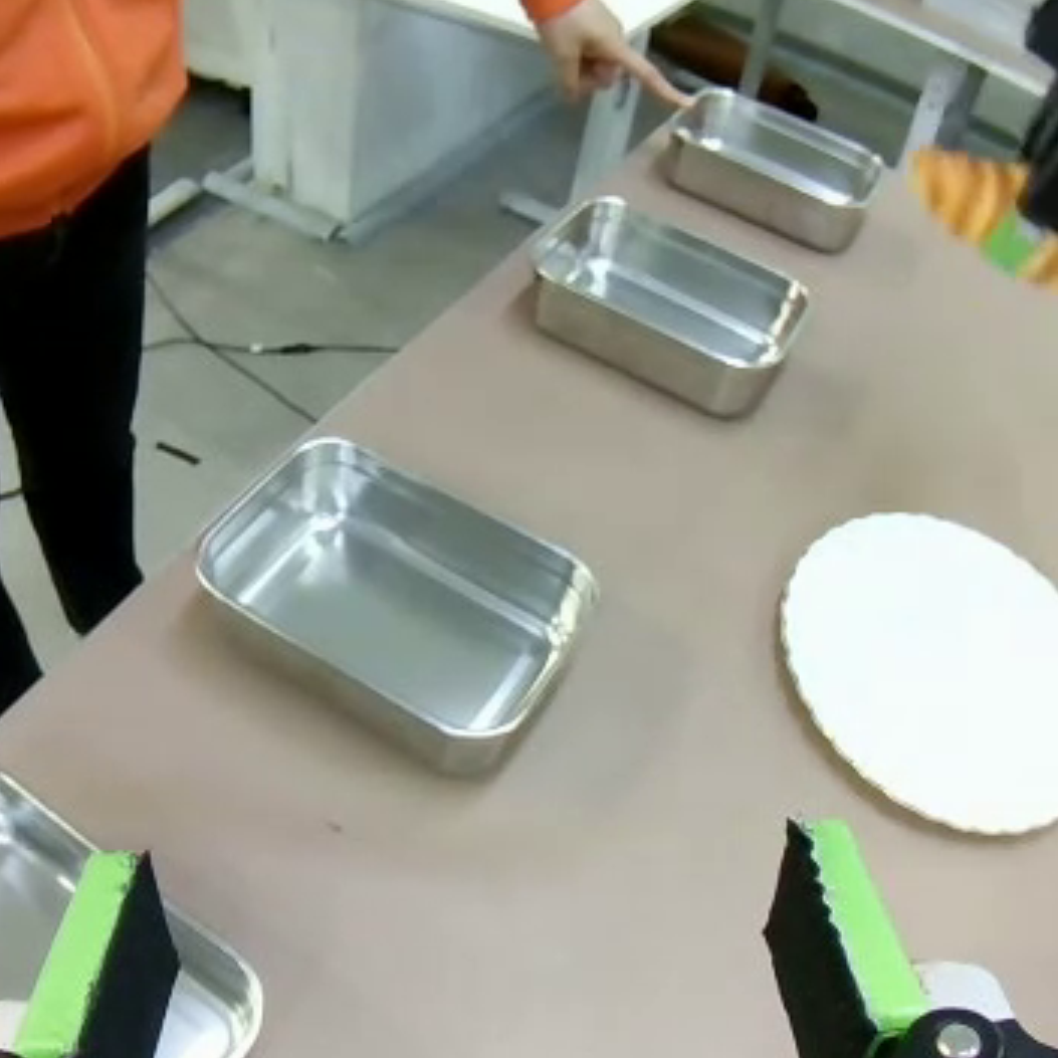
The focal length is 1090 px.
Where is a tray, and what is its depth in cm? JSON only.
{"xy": [432, 619], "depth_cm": 57.7}
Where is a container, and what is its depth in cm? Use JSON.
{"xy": [727, 131], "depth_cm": 93.2}
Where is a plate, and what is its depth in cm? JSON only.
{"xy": [947, 667], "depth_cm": 57.9}
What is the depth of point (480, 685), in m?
0.556
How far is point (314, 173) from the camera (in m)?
2.199
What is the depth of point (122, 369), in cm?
104.9
